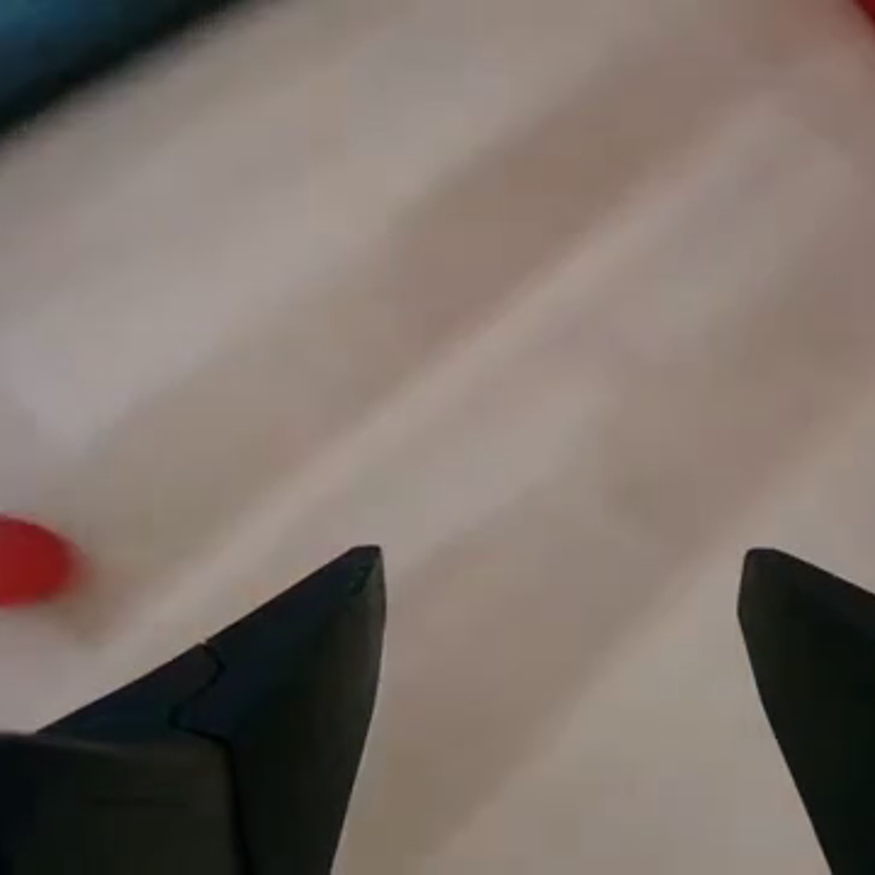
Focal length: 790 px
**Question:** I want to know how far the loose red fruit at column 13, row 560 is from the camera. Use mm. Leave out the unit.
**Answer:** 188

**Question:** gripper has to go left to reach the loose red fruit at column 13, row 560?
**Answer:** Yes

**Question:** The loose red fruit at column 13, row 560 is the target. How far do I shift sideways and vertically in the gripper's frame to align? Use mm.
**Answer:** 120 left, 34 down

